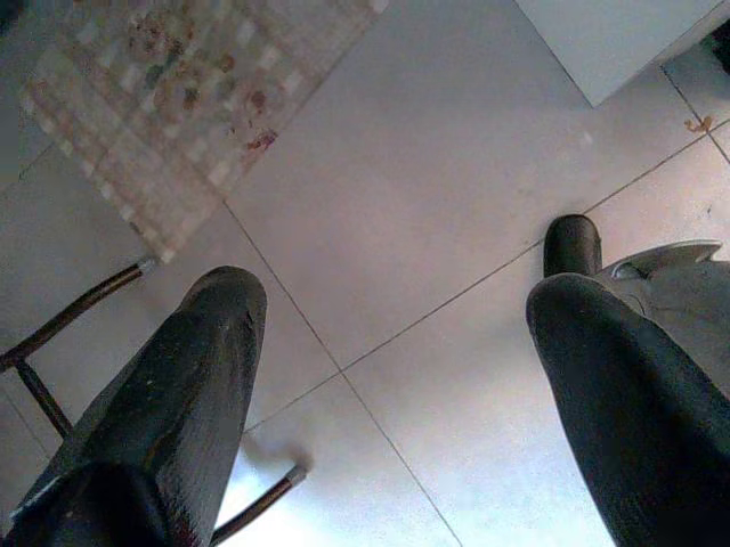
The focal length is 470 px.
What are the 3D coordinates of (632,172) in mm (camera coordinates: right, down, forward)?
(335, -126, 587)

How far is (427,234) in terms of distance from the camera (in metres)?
0.651

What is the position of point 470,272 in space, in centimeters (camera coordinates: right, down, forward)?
(14.0, 0.2, 64.4)

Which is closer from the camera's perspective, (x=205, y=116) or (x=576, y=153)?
(x=576, y=153)

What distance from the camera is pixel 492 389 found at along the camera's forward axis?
25.88 inches

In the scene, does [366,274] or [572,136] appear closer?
[572,136]

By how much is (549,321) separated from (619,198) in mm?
581

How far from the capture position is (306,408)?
0.723m

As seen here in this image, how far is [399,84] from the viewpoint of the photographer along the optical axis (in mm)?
638

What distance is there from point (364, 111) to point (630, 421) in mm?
637

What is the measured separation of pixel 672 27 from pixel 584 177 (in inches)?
9.64

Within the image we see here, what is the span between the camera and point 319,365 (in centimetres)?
71.0

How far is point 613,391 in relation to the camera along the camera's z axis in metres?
0.073

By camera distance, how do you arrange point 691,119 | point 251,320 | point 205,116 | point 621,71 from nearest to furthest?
point 251,320
point 621,71
point 691,119
point 205,116

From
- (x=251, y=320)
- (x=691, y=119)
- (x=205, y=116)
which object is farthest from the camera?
(x=205, y=116)

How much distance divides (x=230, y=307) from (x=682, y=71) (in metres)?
0.680

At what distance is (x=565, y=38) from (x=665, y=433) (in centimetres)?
58.3

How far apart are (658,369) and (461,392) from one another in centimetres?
63.0

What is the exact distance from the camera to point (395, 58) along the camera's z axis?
63.6 cm

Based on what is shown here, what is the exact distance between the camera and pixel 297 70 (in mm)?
669

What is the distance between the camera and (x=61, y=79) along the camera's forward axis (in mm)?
747

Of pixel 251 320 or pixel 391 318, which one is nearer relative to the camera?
pixel 251 320

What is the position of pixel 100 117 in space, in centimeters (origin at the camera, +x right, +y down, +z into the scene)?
(-43.1, -24.7, 74.1)
